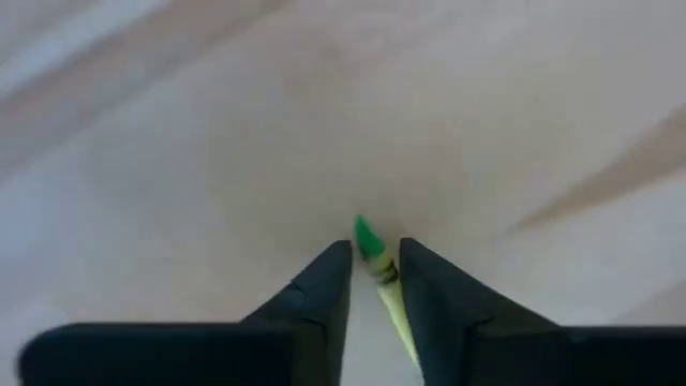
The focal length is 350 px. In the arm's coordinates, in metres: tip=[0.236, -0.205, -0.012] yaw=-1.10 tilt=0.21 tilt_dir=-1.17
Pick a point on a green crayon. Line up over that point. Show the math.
Green crayon: pixel (372, 249)
Going straight down, the gripper lands at: (377, 256)
Gap right in the picture ~ -0.004 m
Gap up in the picture ~ 0.006 m
Picture right, in the arm's axes = (cos(yaw), sin(yaw)) = (cos(-1.10), sin(-1.10)) = (0.454, -0.891)
Picture up, in the arm's axes = (-sin(yaw), cos(yaw)) = (0.891, 0.454)
Move = gap right * picture right + gap up * picture up = -0.004 * (0.454, -0.891) + 0.006 * (0.891, 0.454) = (0.004, 0.006) m
Goal = tip + move = (0.236, -0.205) + (0.004, 0.006) = (0.240, -0.199) m
Length of the move = sqrt(0.004**2 + 0.006**2) = 0.007 m
Already lined up (within 0.02 m)? 0.007 < 0.02, so yes
